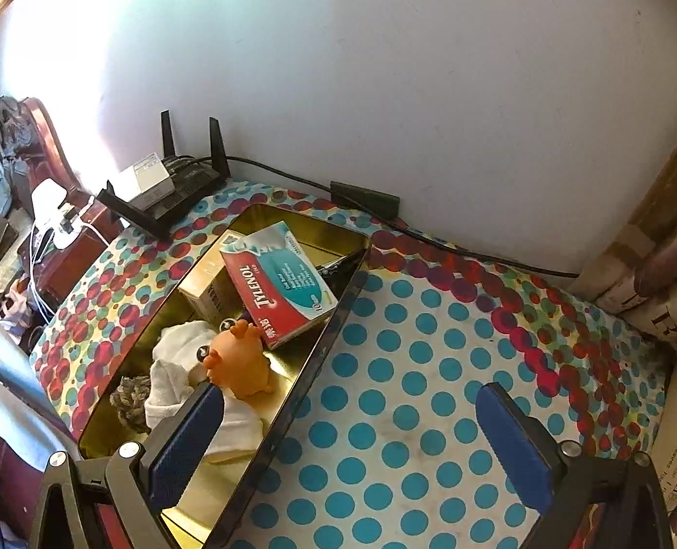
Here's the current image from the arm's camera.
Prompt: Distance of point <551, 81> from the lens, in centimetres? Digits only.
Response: 18.6

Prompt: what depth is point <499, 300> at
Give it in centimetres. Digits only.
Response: 31.5

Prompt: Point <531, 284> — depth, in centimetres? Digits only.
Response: 32.9

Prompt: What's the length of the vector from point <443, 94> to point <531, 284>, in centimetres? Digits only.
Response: 25.4

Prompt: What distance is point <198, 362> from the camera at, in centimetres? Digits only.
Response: 22.6

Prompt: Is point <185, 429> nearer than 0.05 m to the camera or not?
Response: No.

